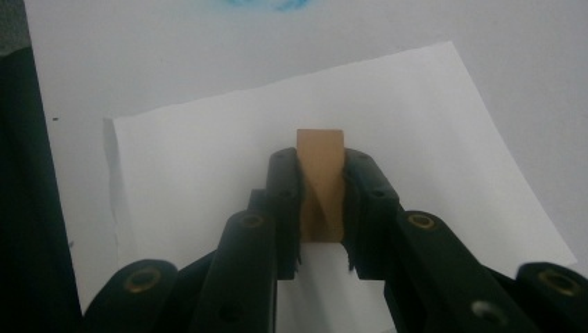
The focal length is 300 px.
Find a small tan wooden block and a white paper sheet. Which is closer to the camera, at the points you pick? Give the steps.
Small tan wooden block: pixel (319, 144), depth ≈ 9.4 cm
White paper sheet: pixel (401, 100), depth ≈ 12.6 cm
Compare the depths: 9.4 < 12.6
Closer to the camera: small tan wooden block
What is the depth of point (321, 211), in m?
0.092
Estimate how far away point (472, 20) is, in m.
0.140
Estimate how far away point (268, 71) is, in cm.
12.7
